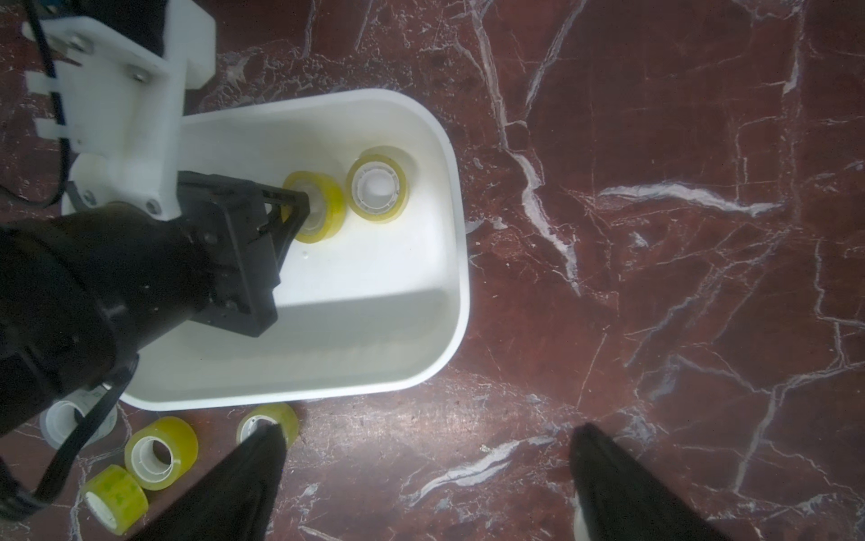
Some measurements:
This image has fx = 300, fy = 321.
* **fingertip-to-yellowish tape roll near (316, 185) distance:** 0.18m
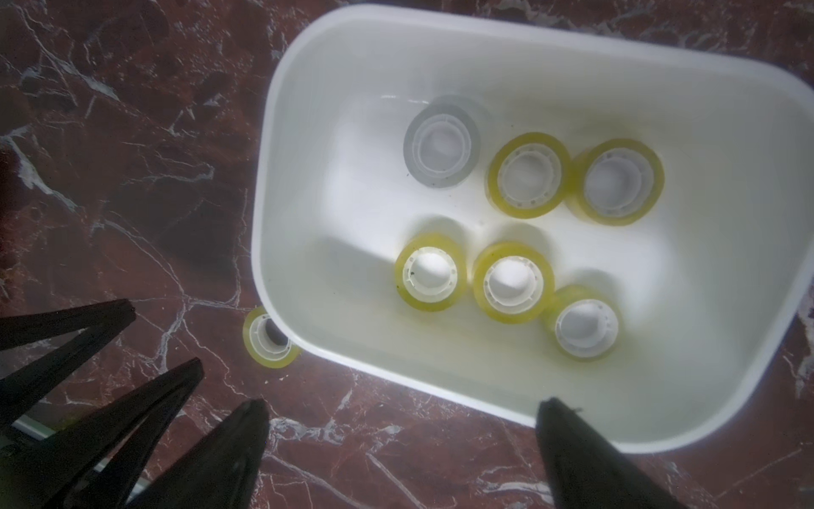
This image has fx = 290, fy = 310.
* **fingertip-to-yellowish tape roll near (513, 280) distance:** 0.13m
